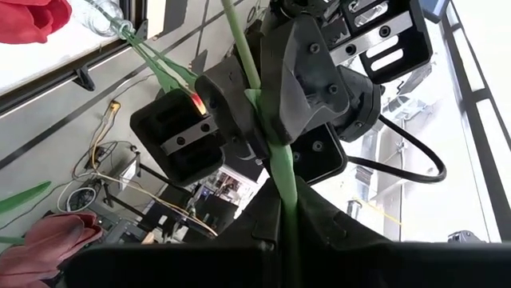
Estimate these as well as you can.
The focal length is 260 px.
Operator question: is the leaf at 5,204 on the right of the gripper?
no
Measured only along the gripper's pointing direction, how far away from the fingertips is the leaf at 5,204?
7.4 centimeters
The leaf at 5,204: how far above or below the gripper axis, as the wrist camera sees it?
5.8 centimeters down
